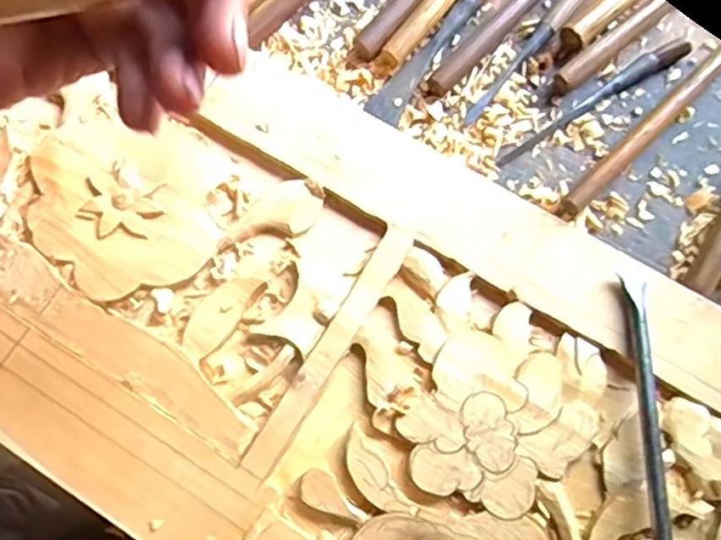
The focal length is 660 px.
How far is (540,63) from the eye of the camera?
0.445 meters

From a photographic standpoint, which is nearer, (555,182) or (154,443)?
(154,443)

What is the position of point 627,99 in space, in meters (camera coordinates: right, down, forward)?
(0.177, -0.113, 0.440)

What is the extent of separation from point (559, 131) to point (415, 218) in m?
0.138

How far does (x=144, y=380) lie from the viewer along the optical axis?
348 millimetres

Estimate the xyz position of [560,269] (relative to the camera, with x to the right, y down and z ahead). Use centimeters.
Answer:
(10.7, 0.0, 35.5)

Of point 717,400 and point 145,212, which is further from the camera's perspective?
point 145,212

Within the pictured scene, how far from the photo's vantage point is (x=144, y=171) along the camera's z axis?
38.2cm

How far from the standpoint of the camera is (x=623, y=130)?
0.434 meters

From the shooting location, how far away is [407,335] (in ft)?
1.157

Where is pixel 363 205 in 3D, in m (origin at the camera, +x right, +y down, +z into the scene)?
(0.002, -0.036, 0.370)

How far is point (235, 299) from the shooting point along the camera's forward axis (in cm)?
35.9

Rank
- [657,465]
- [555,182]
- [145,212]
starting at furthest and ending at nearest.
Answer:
[555,182] → [145,212] → [657,465]

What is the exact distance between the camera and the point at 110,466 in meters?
0.338

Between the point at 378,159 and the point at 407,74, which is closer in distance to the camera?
the point at 378,159

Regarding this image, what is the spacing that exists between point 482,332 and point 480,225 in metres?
0.059

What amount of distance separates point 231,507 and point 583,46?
1.164ft

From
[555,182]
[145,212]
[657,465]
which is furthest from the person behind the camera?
[555,182]

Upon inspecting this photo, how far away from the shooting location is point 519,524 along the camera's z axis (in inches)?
12.77

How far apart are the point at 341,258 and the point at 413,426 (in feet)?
0.323

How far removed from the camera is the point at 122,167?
38.0 cm

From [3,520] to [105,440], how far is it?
0.182 metres

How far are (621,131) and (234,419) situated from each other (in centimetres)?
30.3
